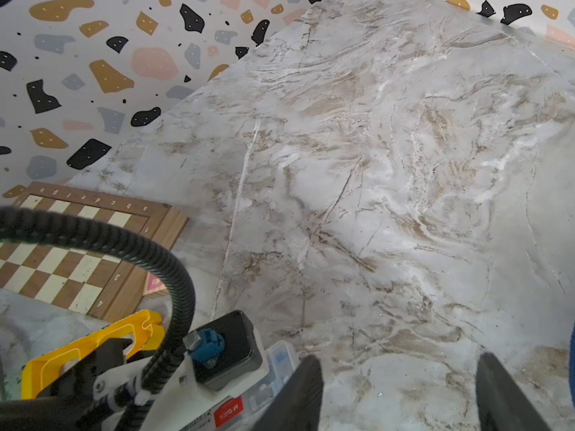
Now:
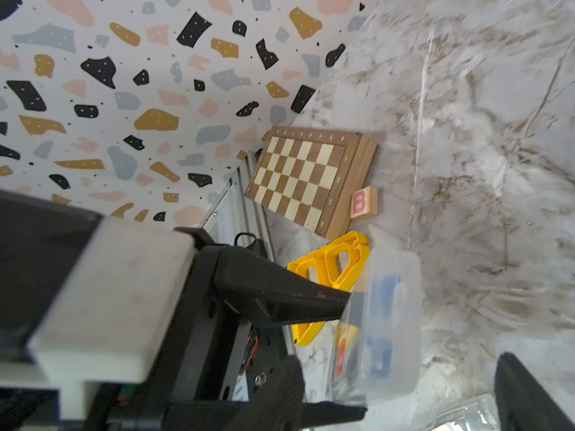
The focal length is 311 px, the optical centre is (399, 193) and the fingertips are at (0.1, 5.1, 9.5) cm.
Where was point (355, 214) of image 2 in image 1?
[150, 291]
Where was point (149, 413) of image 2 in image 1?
out of view
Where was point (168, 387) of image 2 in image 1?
out of view
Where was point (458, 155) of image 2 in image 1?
[271, 234]
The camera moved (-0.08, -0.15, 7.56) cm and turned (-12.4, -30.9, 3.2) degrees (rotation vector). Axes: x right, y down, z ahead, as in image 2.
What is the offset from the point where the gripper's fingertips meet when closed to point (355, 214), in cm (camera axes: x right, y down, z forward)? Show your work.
Same point in image 1: (150, 291)
Lens distortion: small
Corrected for the turn = (150, 291) rotated by (12.4, 30.9, -3.2) degrees = (364, 213)
Parallax in x = 364 - 355 = 9 px, too small to triangulate
Depth: about 35.0 cm
Right of the camera: about -4.9 cm
Down from the camera: about 2.2 cm
From the fingertips = (right, down, depth) - fingertips = (-4.9, 2.2, 35.0) - (0.1, 5.1, 9.5) = (-5.0, -2.9, 25.5) cm
Would the fingertips close on that exact spot? no
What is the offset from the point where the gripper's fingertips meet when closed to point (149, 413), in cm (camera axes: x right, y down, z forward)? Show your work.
Same point in image 1: out of view, so can't triangulate
Depth: about 10.9 cm
Right of the camera: about -8.8 cm
Down from the camera: about 7.2 cm
From the fingertips = (right, down, depth) - fingertips = (-8.8, 7.2, 10.9) - (0.1, 5.1, 9.5) = (-8.9, 2.1, 1.4) cm
Would the fingertips close on that exact spot? no
